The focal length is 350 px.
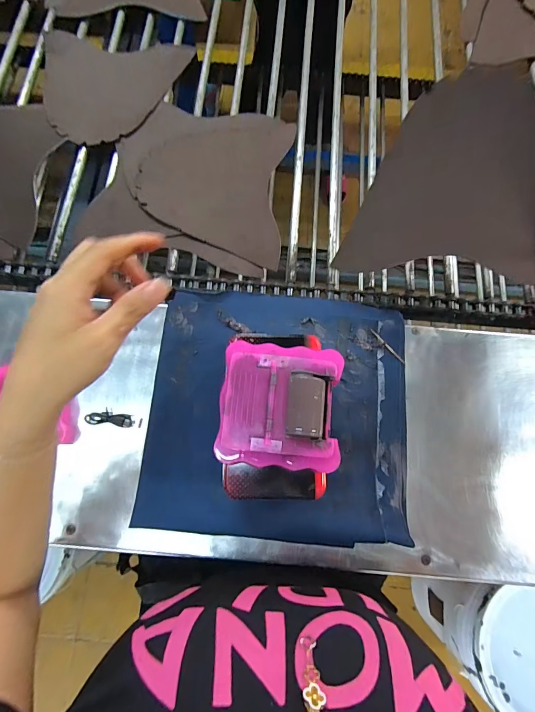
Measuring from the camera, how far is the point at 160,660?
21.3 centimetres

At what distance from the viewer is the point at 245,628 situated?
0.762 feet

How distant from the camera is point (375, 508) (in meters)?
0.391

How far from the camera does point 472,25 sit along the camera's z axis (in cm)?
63.3

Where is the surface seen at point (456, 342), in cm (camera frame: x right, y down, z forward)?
(24.8, -1.8, 46.1)

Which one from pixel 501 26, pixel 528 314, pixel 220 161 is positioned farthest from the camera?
pixel 501 26

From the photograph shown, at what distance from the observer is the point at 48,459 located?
26.7 cm

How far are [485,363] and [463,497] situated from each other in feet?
0.563

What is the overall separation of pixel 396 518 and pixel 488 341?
0.849 feet

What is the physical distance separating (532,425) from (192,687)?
455 millimetres

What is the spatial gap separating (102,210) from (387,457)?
511mm

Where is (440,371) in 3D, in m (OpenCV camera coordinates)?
(0.222, 0.020, 0.450)

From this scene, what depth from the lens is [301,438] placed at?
30.0 cm

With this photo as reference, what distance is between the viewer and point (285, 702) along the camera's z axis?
0.192 metres

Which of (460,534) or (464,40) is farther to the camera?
(464,40)

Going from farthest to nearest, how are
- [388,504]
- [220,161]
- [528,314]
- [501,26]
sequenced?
[501,26] > [220,161] > [528,314] > [388,504]

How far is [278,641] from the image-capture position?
0.225m

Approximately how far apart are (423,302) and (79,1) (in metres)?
0.799

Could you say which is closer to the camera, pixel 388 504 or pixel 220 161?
pixel 388 504

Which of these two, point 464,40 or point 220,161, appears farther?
point 464,40

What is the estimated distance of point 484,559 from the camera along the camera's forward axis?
15.68 inches

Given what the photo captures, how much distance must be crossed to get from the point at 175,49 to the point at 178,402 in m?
0.620

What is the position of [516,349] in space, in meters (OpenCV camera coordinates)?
(0.328, -0.008, 0.462)
